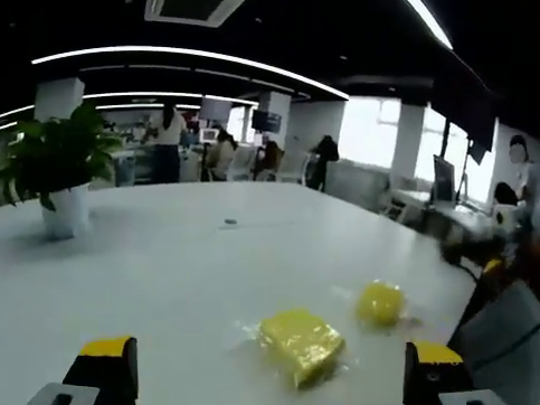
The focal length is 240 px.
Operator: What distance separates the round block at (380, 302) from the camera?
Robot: The round block at (380, 302) sits about 0.31 m away.
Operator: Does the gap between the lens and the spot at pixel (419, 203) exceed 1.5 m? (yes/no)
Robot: yes
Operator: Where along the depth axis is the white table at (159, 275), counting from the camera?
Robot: 0.37 m from the camera.
